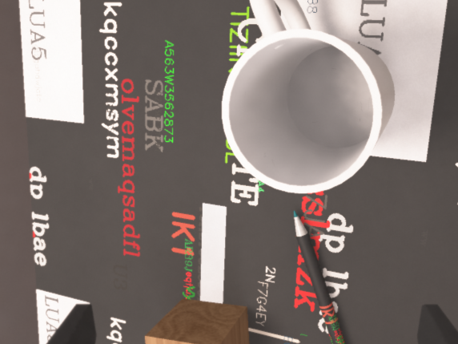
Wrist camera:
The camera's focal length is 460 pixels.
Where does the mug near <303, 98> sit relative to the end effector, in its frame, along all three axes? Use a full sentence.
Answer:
Reaching the mug near <303, 98> means the fingers travel 0.027 meters to the right, 0.016 meters up and 0.172 meters forward.
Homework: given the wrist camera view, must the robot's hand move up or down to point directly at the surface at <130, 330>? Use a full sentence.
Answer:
For pointing at the surface at <130, 330>, the required shift in the wrist image is down.
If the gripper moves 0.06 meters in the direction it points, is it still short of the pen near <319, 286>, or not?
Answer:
yes
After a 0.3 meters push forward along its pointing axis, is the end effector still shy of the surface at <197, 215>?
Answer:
no
